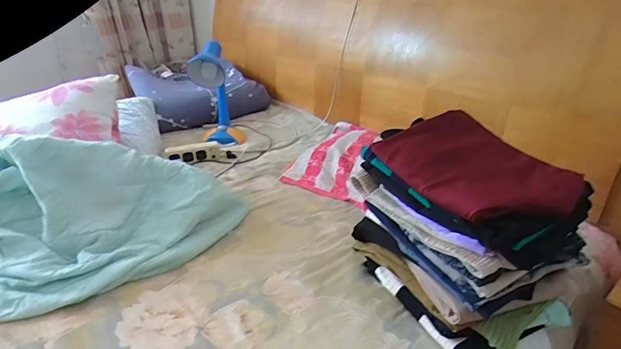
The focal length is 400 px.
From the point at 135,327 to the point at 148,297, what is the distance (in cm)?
7.5

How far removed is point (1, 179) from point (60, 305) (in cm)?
32.7

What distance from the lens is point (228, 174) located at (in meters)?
1.232

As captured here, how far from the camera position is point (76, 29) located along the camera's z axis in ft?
6.539

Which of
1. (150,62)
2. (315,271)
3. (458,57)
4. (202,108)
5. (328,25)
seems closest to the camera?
(315,271)

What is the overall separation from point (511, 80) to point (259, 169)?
0.726 meters

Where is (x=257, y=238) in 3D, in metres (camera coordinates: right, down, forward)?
(-0.128, 0.154, 0.951)

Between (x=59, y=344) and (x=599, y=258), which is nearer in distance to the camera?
(x=59, y=344)

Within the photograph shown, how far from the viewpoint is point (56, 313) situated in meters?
0.715

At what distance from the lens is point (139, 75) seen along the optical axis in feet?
5.523

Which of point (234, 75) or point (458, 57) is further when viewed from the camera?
point (234, 75)

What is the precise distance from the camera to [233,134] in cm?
147.9

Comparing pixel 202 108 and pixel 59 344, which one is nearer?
pixel 59 344

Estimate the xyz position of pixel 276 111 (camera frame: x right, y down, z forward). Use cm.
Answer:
(-14.4, -26.7, 167.4)

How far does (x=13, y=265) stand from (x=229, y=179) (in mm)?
573

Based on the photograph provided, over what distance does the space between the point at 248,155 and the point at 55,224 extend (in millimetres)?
652

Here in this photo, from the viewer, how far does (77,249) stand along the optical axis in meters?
0.814

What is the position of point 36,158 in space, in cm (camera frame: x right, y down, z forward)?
(-57.5, -3.4, 83.2)

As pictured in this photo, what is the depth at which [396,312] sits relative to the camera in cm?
74.1

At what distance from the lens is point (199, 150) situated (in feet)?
4.262

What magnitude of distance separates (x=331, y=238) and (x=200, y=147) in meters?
0.600

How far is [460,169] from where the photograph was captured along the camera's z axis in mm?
619

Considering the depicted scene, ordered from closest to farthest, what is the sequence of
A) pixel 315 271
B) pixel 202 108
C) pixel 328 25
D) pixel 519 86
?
pixel 315 271 < pixel 519 86 < pixel 328 25 < pixel 202 108
